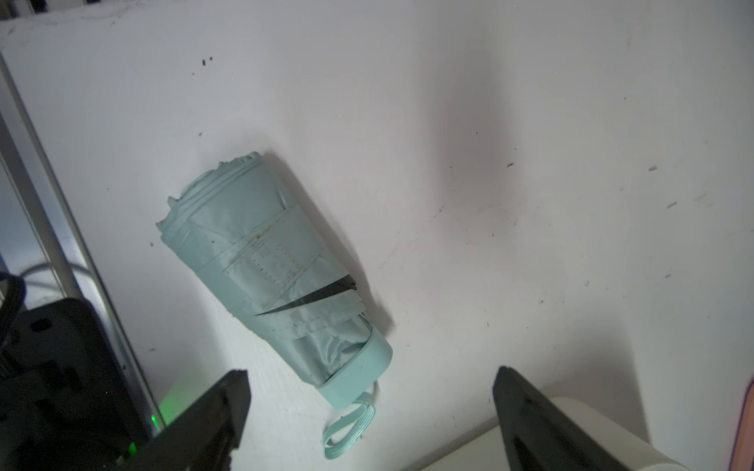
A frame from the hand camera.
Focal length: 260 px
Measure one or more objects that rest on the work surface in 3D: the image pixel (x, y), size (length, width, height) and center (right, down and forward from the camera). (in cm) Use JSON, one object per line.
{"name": "light green folded umbrella", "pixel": [237, 226], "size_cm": [20.0, 7.5, 4.1], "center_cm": [-4.6, 5.3, 17.1]}

